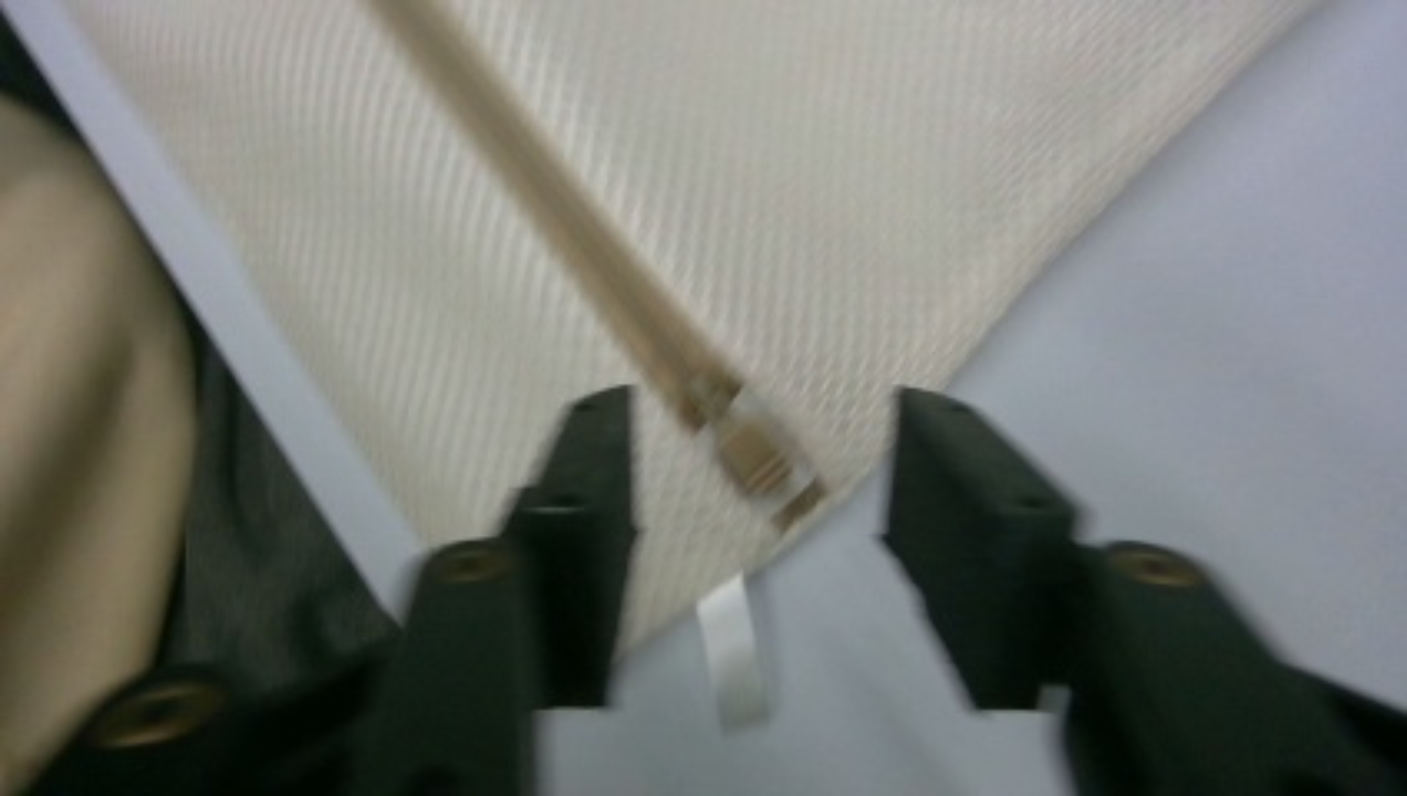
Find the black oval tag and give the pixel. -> The camera can't see the black oval tag from here.
